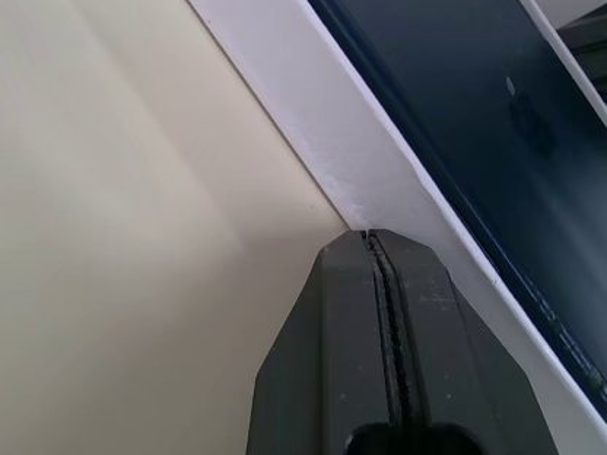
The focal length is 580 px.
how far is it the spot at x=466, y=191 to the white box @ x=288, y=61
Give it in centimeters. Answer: 3.7 centimeters.
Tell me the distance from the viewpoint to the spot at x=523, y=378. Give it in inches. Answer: 2.6 inches.
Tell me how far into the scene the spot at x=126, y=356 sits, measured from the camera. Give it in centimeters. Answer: 8.6 centimeters.
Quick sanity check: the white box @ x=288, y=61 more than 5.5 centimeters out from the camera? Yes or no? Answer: Yes.
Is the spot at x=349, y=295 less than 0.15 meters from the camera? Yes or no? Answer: Yes.
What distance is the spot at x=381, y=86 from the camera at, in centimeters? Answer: 9.3 centimeters.
